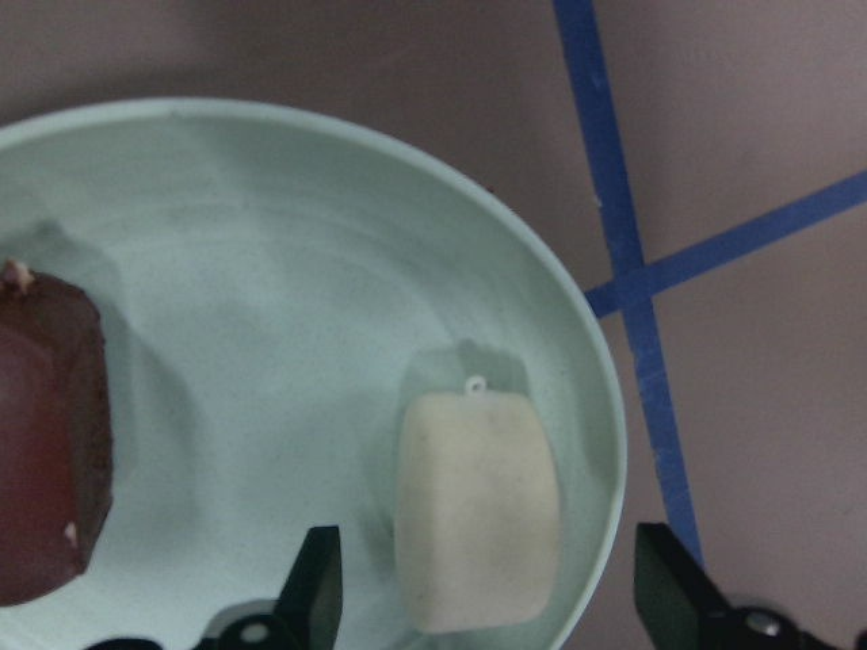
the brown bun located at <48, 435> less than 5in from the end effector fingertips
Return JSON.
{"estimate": true}
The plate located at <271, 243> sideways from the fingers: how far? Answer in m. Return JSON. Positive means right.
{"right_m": -0.051}
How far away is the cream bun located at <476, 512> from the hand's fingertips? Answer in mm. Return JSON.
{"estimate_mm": 20}
